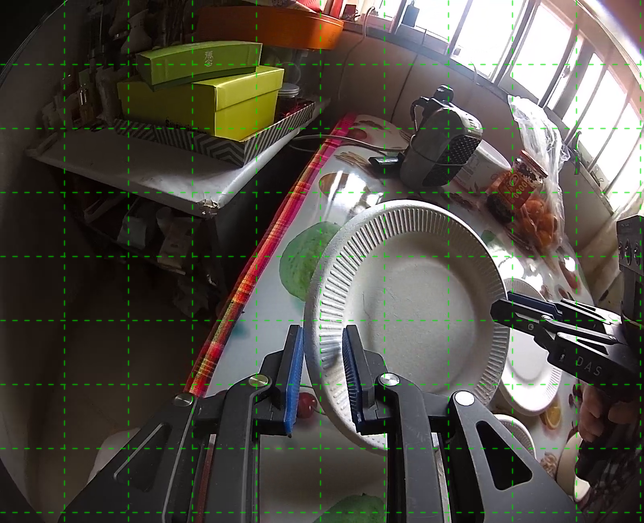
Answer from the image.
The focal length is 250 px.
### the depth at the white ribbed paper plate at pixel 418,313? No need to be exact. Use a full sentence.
From the lens, the white ribbed paper plate at pixel 418,313 is about 151 mm away.

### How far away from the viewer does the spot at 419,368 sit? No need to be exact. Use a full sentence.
By my estimate, the spot at 419,368 is 142 mm from the camera.

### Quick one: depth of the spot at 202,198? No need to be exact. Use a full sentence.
The z-distance from the camera to the spot at 202,198 is 238 mm.

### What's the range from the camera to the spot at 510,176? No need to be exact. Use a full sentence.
The picture puts the spot at 510,176 at a depth of 309 mm.

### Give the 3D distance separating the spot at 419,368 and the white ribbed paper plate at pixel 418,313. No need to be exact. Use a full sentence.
As the crow flies, the spot at 419,368 to the white ribbed paper plate at pixel 418,313 is 36 mm.

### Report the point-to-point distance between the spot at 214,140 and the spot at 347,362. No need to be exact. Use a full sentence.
The spot at 214,140 and the spot at 347,362 are 290 mm apart.

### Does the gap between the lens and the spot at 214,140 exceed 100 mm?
yes

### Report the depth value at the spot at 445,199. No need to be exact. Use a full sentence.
From the lens, the spot at 445,199 is about 336 mm away.

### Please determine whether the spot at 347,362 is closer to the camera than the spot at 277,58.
yes

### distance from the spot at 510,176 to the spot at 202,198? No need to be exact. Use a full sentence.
Going straight from the spot at 510,176 to the spot at 202,198 covers 466 mm.

